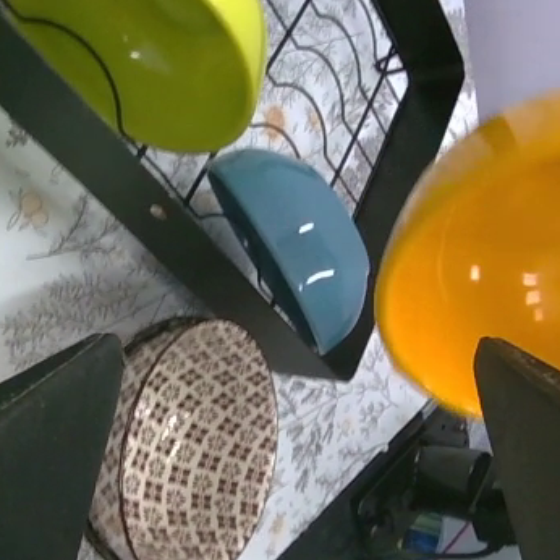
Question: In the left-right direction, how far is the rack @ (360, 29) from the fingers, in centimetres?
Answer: 4.2 centimetres right, approximately.

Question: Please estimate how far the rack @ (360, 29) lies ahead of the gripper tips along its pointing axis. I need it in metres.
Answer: That'd be 0.365 metres.

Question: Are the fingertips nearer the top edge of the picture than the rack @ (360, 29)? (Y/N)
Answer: N.

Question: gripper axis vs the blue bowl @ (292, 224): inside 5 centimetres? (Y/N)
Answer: N

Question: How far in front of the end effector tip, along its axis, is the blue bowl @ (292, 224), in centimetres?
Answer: 11.7 centimetres.

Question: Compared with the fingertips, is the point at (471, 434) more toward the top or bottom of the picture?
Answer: The point at (471, 434) is nearer the bottom of the picture than the fingertips.

